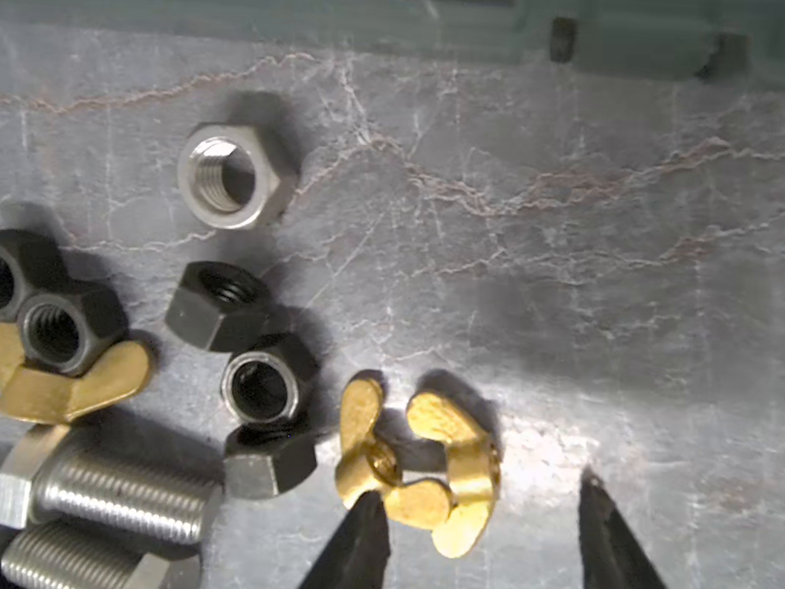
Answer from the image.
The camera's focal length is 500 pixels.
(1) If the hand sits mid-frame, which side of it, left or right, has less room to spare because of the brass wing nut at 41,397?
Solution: left
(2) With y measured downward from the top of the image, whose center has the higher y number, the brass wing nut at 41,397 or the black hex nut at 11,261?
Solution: the brass wing nut
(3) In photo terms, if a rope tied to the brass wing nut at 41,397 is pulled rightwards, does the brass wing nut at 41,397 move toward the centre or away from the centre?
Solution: toward the centre
